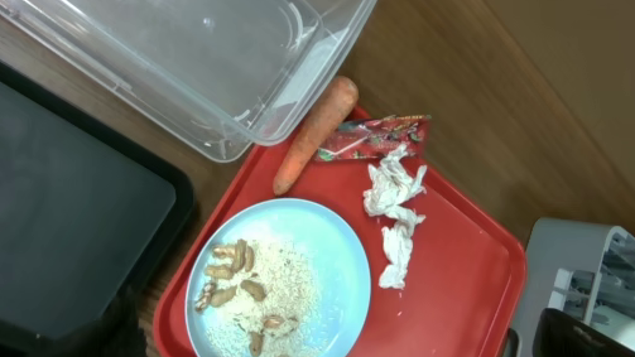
Give me the depth of the plate at (312, 241).
Answer: 413 mm.
How far would I have to move to get from the plate at (312, 241) to pixel (506, 49) in a straight line?
Answer: 395 mm.
Of the two, pixel (510, 324) and pixel (282, 318), which is closest to the camera?
Answer: Pixel (282, 318).
Under 170 mm from the camera, pixel (540, 345)? True or false?
Answer: True.
Between pixel (552, 182) and pixel (53, 257), what's the distance?
Answer: 622 mm.
how far apart pixel (510, 324) and pixel (540, 345)
Answer: 511 mm.
Please identify which of pixel (102, 235) and pixel (552, 182) is nearest the camera.
Answer: Pixel (102, 235).
For this image, determine the depth of pixel (506, 49).
Answer: 563 mm.
